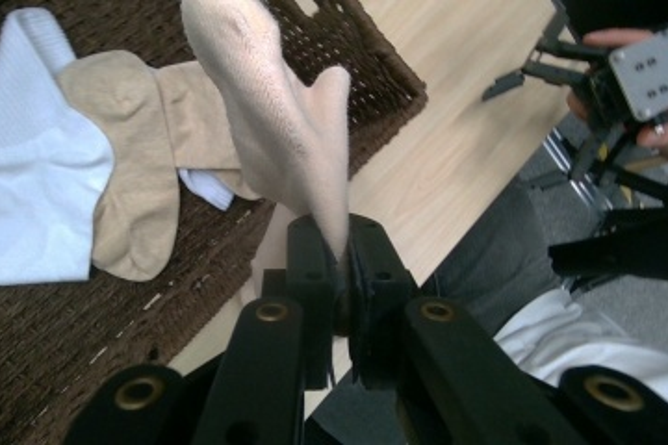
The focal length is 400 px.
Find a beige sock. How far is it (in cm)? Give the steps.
Location: (108, 84)
Edges: (103, 54), (146, 279)
Apparent size = sqrt((146 - 103)^2 + (279 - 54)^2) = 229 px
Real size ≈ 16.3 cm
Depth = focal length * real size / apparent size = 400 * 16.3 / 229 = 28.5 cm
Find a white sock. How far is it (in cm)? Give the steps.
Location: (39, 152)
Edges: (2, 284), (59, 29)
Apparent size = sqrt((59 - 2)^2 + (284 - 29)^2) = 261 px
Real size ≈ 18.3 cm
Depth = focal length * real size / apparent size = 400 * 18.3 / 261 = 28.0 cm
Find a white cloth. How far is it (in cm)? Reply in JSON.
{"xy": [557, 338], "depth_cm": 46.0}
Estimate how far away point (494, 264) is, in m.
0.52
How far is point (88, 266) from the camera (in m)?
0.28
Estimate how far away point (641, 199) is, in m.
1.50
